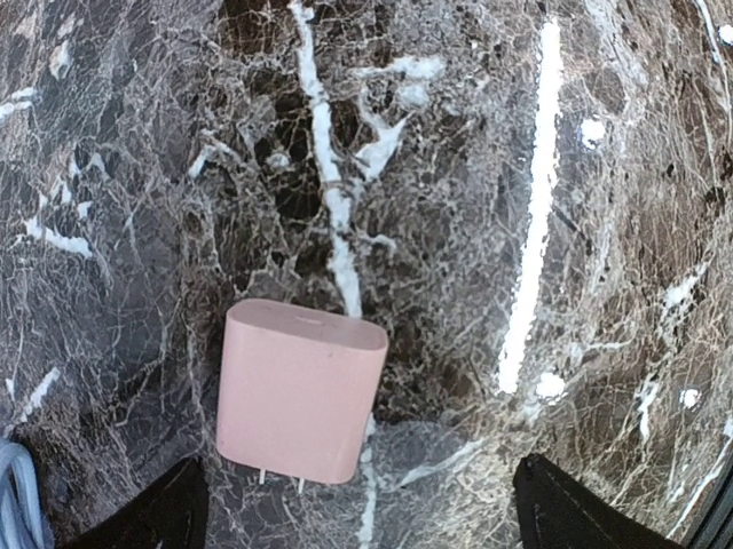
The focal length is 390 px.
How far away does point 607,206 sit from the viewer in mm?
110

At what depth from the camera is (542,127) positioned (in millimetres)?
107

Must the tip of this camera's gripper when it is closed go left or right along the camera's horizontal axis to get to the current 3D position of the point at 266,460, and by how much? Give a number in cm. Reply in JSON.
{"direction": "left", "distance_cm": 2.7}

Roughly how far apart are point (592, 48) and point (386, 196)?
0.298 feet

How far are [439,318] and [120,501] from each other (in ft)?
0.521

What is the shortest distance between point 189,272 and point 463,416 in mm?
101

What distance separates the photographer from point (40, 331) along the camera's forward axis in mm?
122

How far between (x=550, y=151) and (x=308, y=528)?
0.161 meters

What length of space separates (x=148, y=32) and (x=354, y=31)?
0.072 meters

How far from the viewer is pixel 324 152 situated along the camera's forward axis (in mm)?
110

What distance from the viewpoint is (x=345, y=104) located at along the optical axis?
10.8cm

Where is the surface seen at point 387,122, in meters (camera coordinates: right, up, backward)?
(0.009, 0.045, -0.109)

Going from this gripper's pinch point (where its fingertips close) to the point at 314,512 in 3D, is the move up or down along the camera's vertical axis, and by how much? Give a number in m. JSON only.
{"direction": "down", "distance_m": 0.036}

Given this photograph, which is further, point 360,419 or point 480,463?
point 480,463

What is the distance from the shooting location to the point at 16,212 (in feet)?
0.378

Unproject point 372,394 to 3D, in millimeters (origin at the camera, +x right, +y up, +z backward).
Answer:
(4, -30, -96)

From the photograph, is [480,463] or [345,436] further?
[480,463]

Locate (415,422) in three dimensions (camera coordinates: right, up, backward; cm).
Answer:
(1.9, -4.8, -12.3)

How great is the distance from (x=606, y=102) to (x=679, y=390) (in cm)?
11.8

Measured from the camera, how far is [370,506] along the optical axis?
0.129 m

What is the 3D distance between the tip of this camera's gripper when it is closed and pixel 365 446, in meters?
0.032

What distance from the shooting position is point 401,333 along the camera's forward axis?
11.8cm

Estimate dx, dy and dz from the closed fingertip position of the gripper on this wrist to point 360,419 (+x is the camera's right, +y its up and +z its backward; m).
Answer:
(-0.002, 0.018, -0.002)

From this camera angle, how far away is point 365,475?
0.126 m
